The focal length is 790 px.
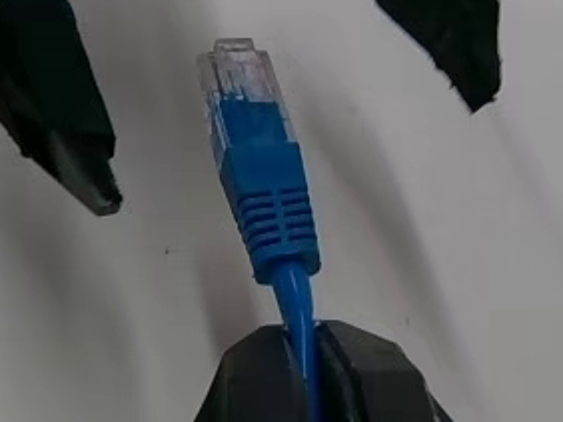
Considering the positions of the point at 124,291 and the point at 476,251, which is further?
the point at 476,251

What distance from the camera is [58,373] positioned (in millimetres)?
153

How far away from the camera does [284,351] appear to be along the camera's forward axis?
0.084 m

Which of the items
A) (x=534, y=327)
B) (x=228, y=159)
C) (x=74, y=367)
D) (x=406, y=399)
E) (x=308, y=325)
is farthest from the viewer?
(x=534, y=327)

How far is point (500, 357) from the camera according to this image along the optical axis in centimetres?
18.1

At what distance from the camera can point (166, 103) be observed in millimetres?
204

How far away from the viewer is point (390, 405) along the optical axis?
0.073 m

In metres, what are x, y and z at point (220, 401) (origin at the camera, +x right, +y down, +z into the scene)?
(-0.006, 0.018, 0.075)

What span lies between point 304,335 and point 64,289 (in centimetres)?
8.6

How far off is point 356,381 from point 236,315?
0.095 metres

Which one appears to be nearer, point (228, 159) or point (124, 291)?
point (228, 159)

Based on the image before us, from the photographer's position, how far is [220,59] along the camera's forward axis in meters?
0.135

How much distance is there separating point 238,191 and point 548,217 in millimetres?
124

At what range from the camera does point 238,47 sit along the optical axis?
13.7 cm

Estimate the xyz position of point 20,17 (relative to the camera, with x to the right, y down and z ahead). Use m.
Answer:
(-0.036, -0.026, 0.108)

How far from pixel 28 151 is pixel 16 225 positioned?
6.1 centimetres

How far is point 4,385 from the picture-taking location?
0.487 ft

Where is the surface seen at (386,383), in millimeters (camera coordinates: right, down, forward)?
(10, 17, 76)

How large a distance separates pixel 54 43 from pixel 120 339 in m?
0.071

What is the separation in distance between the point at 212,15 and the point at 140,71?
0.109 ft

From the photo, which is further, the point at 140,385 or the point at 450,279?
the point at 450,279

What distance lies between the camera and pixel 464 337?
0.182 meters

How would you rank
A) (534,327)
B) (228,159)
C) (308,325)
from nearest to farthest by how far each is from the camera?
(308,325)
(228,159)
(534,327)
